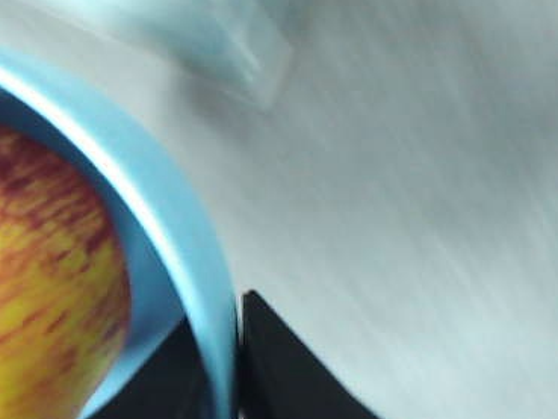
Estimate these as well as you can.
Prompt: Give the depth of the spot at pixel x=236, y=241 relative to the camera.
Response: 23.2 cm

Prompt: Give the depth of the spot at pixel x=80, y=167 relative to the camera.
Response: 11.8 cm

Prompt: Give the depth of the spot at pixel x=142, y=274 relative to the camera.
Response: 13.1 cm

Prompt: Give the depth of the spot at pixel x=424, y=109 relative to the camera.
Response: 21.0 cm

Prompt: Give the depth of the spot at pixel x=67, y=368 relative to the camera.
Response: 10.5 cm

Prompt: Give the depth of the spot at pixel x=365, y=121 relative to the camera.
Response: 21.5 cm

